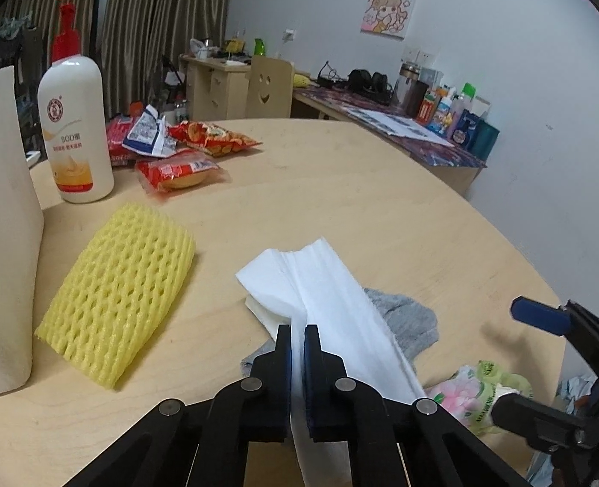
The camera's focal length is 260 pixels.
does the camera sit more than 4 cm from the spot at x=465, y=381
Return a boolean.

True

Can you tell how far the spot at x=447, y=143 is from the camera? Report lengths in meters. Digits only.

0.712

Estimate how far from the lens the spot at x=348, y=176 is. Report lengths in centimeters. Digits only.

32.7

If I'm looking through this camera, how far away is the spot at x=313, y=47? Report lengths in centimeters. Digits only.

136.8

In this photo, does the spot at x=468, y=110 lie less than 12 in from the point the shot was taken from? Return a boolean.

False

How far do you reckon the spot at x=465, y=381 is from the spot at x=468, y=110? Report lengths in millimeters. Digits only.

1039

